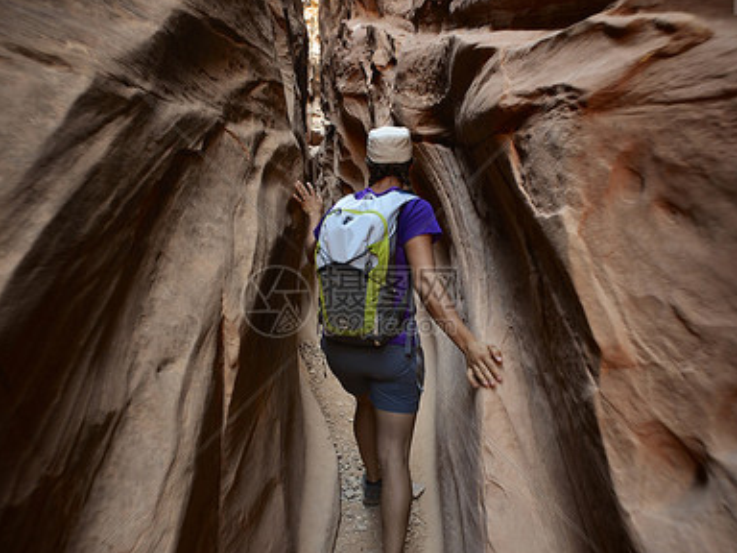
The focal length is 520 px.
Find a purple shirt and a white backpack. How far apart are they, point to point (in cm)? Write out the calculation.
Purple shirt: at (405, 231), depth ~ 171.1 cm
White backpack: at (361, 269), depth ~ 167.4 cm
Offset in the image plane ~ 19.6 cm
Depth offset = 171.1 - 167.4 = 3.7 cm
Straight-line distance = sqrt(offset in the image plane**2 + depth offset**2) = sqrt(19.6**2 + 3.7**2) = 19.9 cm
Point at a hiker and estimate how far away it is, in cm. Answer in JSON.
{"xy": [386, 327], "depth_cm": 173.3}
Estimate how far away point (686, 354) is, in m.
1.23
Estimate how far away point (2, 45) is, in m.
1.15
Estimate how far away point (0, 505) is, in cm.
102.6
